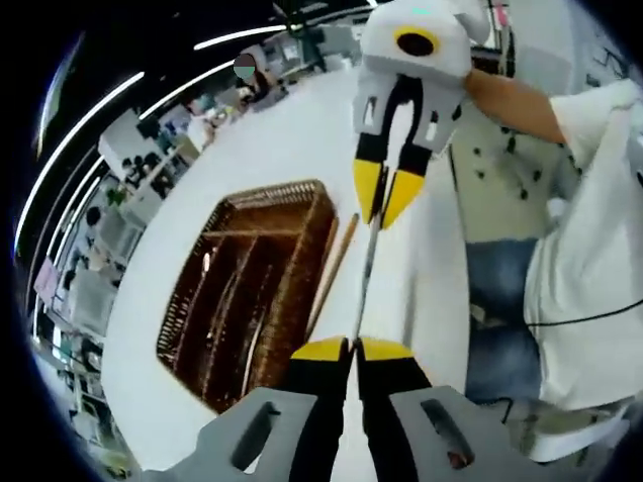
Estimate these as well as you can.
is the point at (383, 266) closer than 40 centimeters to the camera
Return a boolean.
True
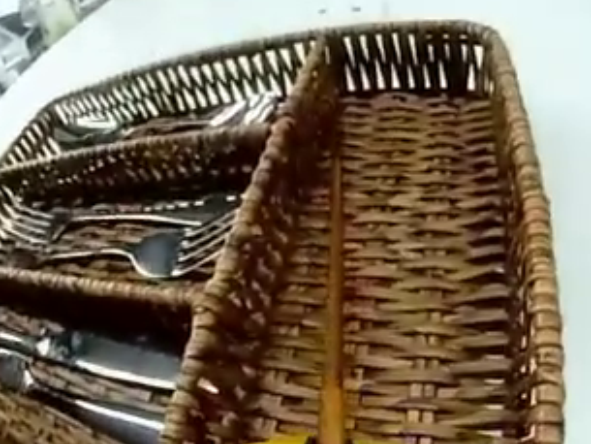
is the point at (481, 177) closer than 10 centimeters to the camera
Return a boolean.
False
